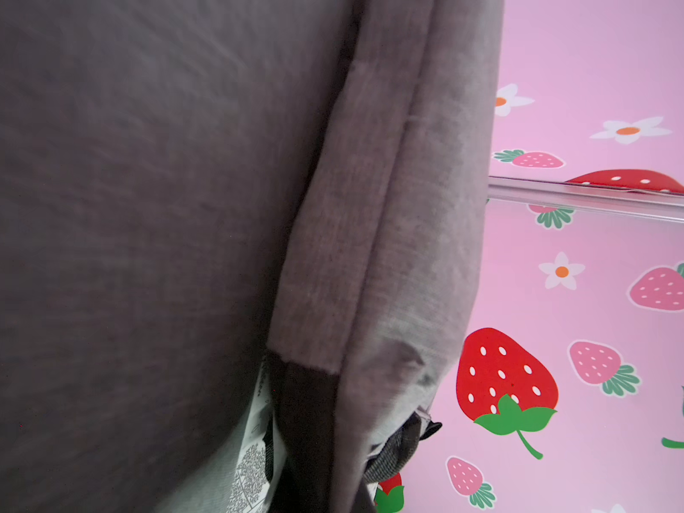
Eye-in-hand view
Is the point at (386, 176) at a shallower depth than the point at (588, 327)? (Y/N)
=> Y
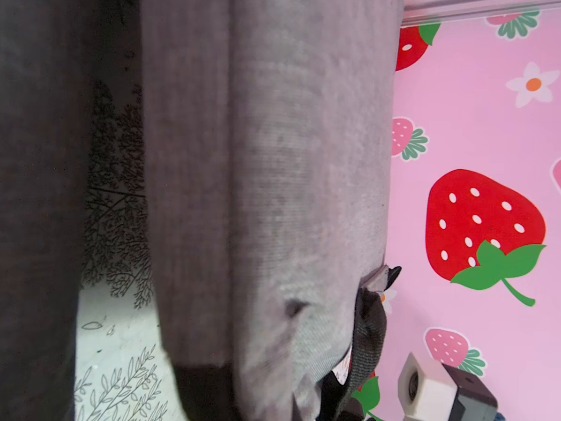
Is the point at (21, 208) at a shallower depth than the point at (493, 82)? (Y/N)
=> Y
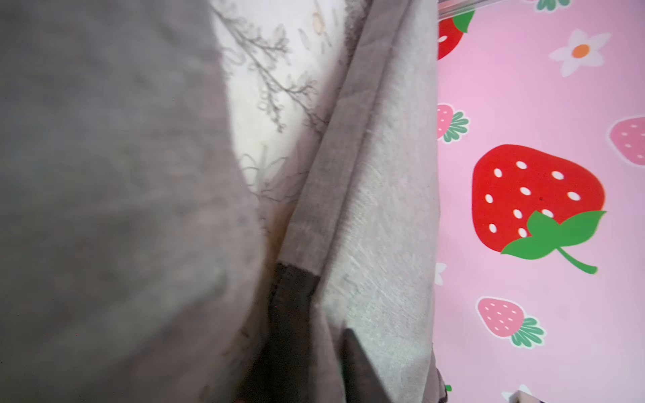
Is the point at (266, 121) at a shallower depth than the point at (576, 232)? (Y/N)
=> Y
